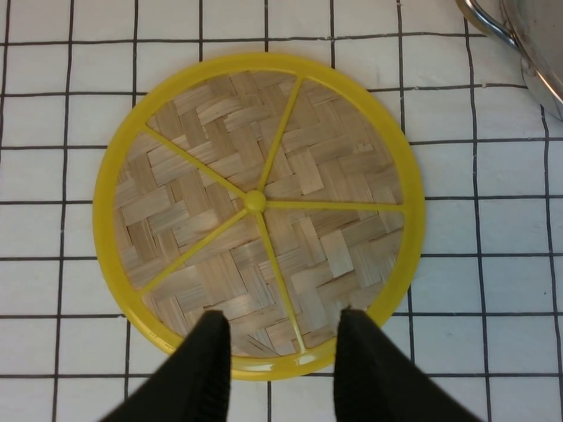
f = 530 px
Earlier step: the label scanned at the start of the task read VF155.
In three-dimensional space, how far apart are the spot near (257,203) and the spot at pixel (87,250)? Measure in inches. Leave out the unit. 5.0
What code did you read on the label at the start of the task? The label's code was VF155.
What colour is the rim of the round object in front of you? The rim is yellow.
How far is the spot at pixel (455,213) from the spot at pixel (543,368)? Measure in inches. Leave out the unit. 4.5
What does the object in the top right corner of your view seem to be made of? It seems to be made of shiny metal.
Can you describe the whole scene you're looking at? I see a flat, round woven mat with a coloured rim and five spokes meeting at a central hub, lying on a white surface with a grid of dark lines. Part of a shiny, rounded object shows in the top right corner. My two dark, blurry gripper fingers reach in from the bottom.
